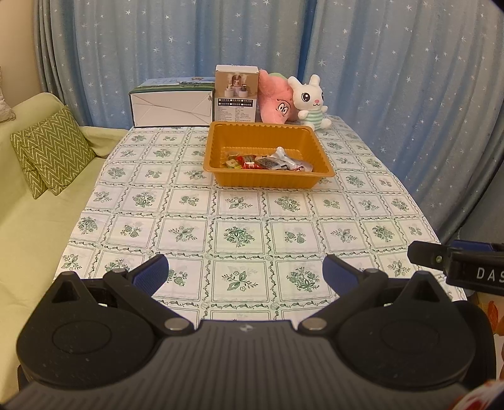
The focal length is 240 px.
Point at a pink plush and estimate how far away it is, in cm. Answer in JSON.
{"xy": [276, 101], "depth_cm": 70.5}
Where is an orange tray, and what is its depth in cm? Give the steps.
Pixel: (318, 148)
Endpoints: (205, 153), (328, 158)
Size in pixels = sqrt((328 - 205)^2 + (158 - 153)^2) = 123 px
True size: about 27.3 cm
Depth = focal length * true size / size in pixels = 240 * 27.3 / 123 = 53.3 cm
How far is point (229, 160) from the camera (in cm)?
57.0
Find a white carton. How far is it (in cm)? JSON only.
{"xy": [172, 107], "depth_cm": 66.7}
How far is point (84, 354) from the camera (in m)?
0.039
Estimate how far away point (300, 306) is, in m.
0.317
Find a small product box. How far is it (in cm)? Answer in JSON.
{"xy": [236, 95], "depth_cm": 67.6}
